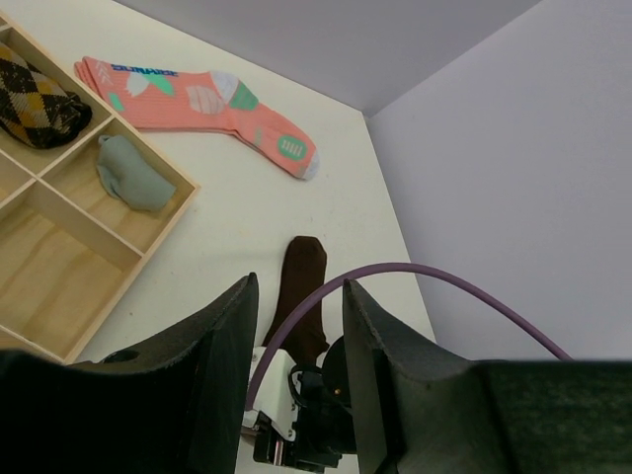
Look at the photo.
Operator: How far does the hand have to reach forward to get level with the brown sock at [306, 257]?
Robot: About 27.0 cm
